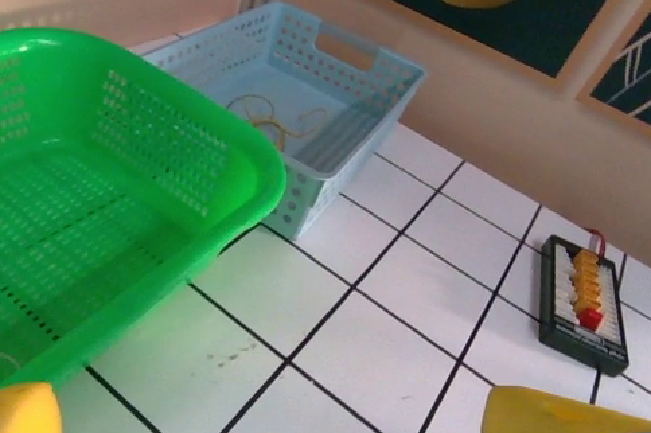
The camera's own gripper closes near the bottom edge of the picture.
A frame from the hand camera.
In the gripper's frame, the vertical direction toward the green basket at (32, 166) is down.
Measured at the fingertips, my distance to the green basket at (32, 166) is 16.3 in.
